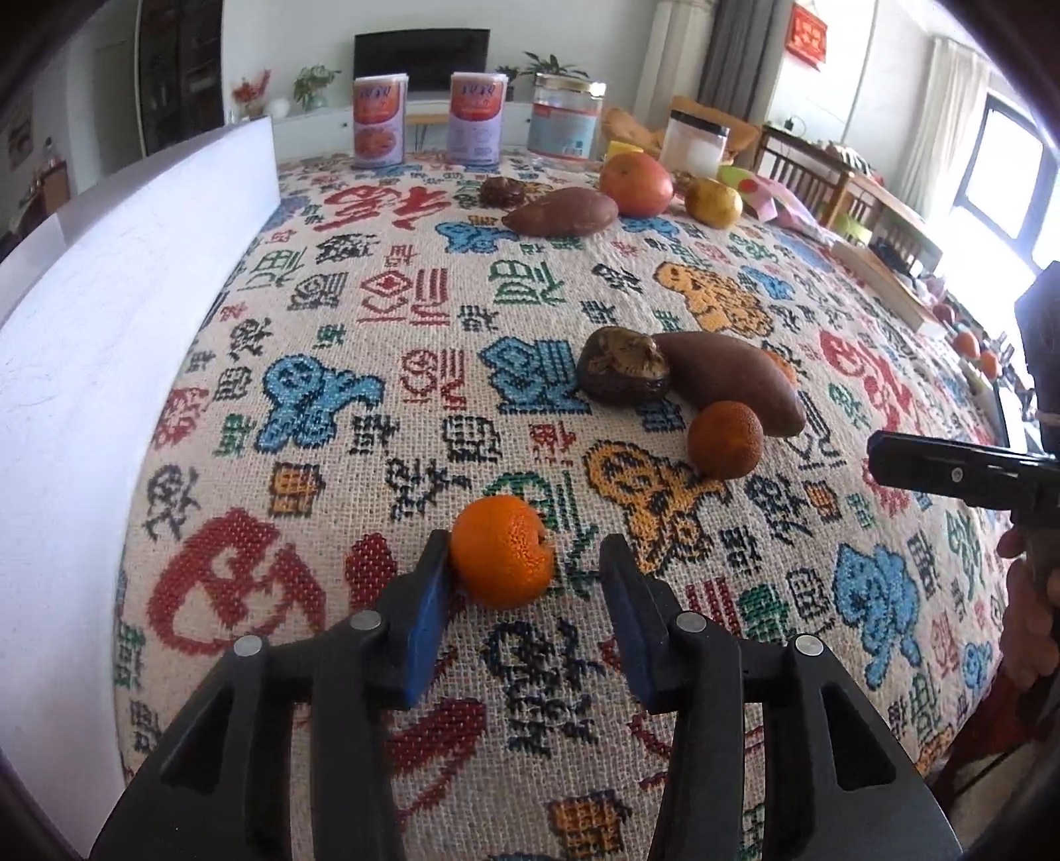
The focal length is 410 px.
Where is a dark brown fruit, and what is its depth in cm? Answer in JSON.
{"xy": [623, 365], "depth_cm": 16.2}
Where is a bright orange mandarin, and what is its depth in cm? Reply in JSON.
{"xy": [503, 551], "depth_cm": 10.4}
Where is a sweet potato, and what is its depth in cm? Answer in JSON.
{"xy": [732, 383], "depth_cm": 15.8}
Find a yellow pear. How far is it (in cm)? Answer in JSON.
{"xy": [714, 202], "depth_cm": 34.7}
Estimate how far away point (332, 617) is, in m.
0.108
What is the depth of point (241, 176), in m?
0.183
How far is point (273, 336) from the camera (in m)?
0.181
